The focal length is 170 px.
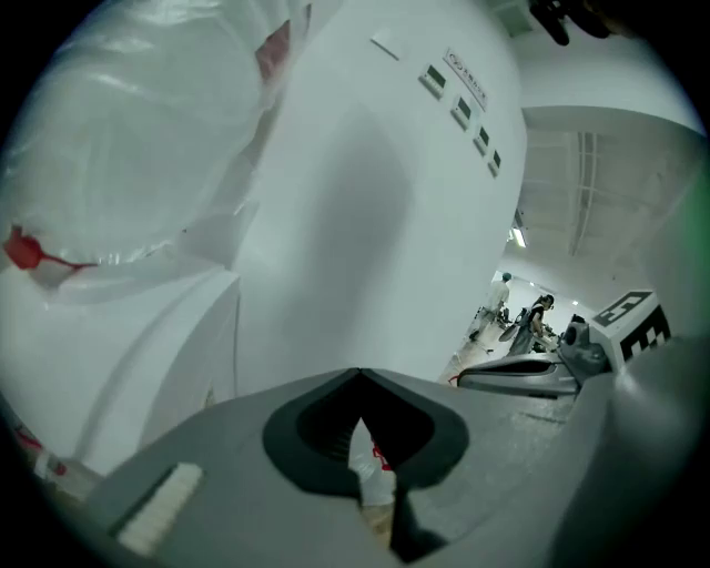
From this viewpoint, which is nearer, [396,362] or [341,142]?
[341,142]

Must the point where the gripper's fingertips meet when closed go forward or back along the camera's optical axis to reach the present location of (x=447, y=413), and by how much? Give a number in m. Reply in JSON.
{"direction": "back", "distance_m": 0.058}

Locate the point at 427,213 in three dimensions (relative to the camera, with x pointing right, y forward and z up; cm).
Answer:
(18.1, 39.2, 18.6)

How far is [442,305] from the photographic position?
568 millimetres

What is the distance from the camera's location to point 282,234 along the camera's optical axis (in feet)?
0.90

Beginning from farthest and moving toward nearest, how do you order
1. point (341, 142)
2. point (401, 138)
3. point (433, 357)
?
point (433, 357)
point (401, 138)
point (341, 142)

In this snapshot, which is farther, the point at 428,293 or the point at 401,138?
the point at 428,293

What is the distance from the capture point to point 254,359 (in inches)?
13.00

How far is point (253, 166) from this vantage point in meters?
0.21

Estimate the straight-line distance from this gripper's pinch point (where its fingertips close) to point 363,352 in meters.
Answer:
0.39

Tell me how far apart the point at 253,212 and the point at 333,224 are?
14.3cm

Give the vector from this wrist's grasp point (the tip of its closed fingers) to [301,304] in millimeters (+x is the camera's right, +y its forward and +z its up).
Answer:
(-124, 226, 14)

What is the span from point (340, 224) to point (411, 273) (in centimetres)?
23.5

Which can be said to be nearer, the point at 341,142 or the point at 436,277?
the point at 341,142

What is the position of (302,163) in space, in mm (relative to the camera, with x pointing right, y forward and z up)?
(-94, 242, 210)

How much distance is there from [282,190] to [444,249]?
0.45 m

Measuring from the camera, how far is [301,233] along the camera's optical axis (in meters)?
0.29

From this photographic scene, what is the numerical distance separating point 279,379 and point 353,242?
0.39 m

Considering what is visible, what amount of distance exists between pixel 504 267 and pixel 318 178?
5591mm

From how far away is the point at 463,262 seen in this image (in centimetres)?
53.9

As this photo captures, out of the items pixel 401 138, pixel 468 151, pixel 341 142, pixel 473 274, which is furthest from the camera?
pixel 473 274

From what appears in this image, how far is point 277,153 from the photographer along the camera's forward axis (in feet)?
0.72

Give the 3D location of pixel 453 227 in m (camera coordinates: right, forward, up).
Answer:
(0.292, 0.454, 0.176)

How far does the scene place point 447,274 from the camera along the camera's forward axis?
0.52 meters

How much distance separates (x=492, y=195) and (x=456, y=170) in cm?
26.8

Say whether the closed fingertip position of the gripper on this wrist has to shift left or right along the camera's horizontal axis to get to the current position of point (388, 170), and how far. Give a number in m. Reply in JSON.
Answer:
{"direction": "right", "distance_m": 0.059}

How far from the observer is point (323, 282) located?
341 millimetres
